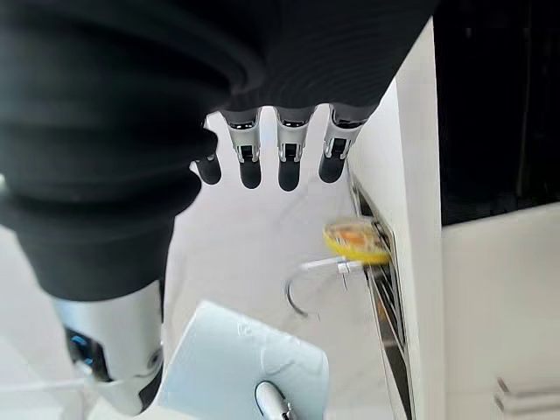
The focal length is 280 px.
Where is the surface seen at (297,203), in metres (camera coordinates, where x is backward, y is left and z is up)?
(-0.920, -0.104, 0.069)

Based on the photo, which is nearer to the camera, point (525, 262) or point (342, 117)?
point (342, 117)

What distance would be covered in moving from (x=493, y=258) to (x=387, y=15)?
0.503 metres

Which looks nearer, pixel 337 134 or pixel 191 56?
pixel 191 56

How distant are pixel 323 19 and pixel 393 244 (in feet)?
1.523

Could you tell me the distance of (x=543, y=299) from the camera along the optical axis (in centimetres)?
45.4

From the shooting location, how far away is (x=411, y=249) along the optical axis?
394 mm

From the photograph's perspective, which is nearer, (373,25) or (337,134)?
(373,25)

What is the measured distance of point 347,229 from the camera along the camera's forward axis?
0.583 metres

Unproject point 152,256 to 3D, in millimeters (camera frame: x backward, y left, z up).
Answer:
(-62, 26, -7)

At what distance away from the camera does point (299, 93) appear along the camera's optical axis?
0.086m

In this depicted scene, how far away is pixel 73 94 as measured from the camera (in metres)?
0.039

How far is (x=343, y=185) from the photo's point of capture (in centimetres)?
89.4

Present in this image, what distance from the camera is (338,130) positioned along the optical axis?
14.8cm

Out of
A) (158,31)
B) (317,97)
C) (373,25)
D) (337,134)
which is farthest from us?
(337,134)

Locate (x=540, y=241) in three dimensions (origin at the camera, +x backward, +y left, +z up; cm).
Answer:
(-40.9, -40.8, -2.5)

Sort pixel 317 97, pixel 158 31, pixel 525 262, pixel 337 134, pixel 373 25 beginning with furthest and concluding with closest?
pixel 525 262 → pixel 337 134 → pixel 317 97 → pixel 373 25 → pixel 158 31

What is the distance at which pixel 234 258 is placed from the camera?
0.983 metres

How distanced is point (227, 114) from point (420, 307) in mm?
442

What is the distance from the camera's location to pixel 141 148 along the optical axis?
0.047 meters

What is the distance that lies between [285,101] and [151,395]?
0.342ft

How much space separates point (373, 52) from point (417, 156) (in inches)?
12.19
